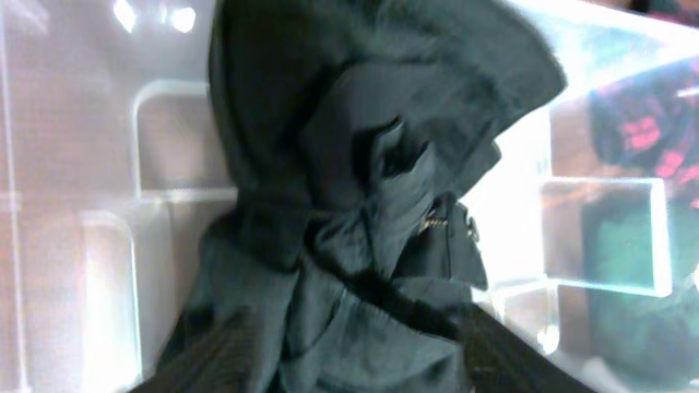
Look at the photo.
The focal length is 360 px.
- the spot at (573, 155) depth: 14 inches.
- farther from viewpoint the spot at (582, 282) vs the spot at (344, 226): The spot at (582, 282).
- shallower of the spot at (623, 99) and the spot at (24, 272): The spot at (24, 272).
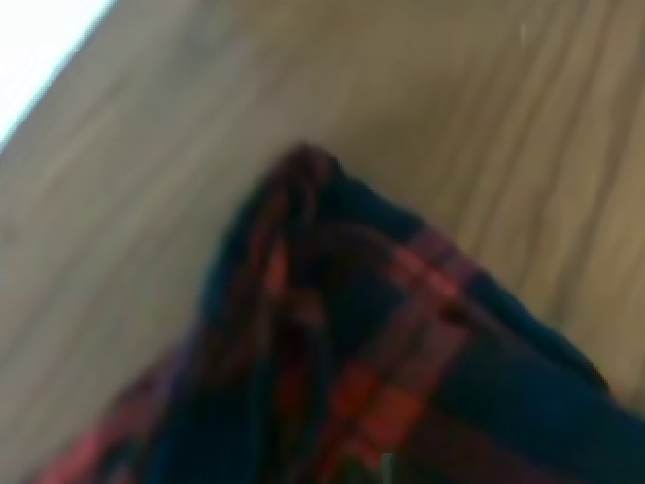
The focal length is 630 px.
- the spot at (432, 257) depth: 8 inches.
- farther from viewpoint the spot at (342, 34) vs the spot at (529, 207): The spot at (342, 34).
- shallower of the spot at (294, 224) and the spot at (164, 166): The spot at (294, 224).
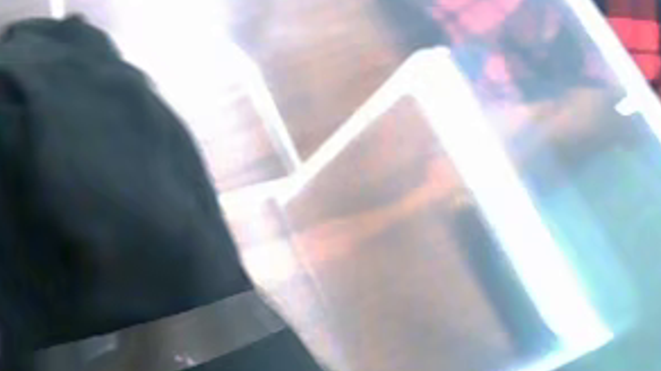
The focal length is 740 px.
- the spot at (404, 302) depth: 11 inches.
- farther from viewpoint the spot at (216, 132) vs the spot at (562, 73): The spot at (216, 132).
- shallower of the spot at (560, 216) and the spot at (347, 261): The spot at (560, 216).
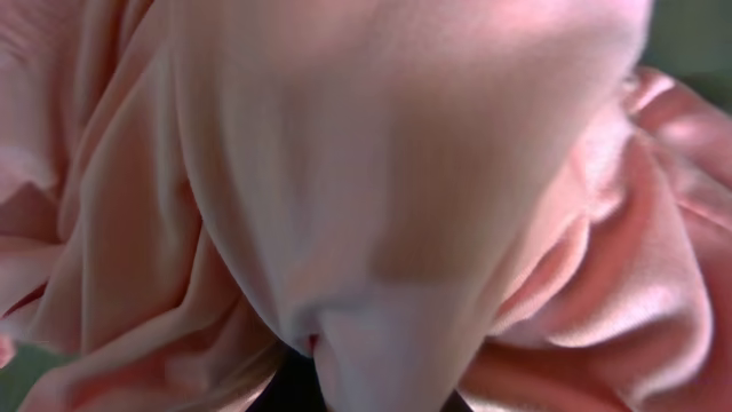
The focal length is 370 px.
- the spot at (312, 394) depth: 2 inches.
